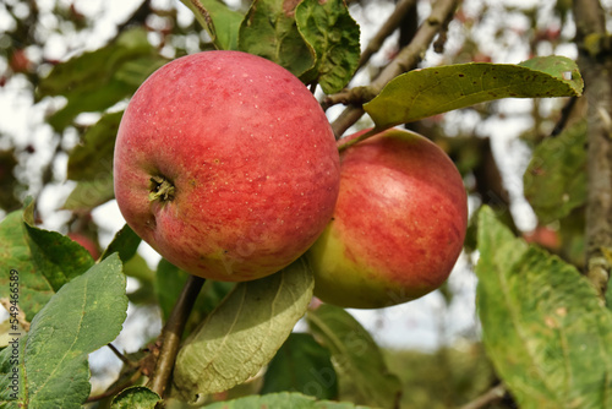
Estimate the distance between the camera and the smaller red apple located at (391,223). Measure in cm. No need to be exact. 29 cm
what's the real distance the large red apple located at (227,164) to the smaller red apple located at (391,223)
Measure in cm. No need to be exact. 7 cm
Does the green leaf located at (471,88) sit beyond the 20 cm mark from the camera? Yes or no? yes
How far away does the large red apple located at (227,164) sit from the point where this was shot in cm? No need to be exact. 25 cm
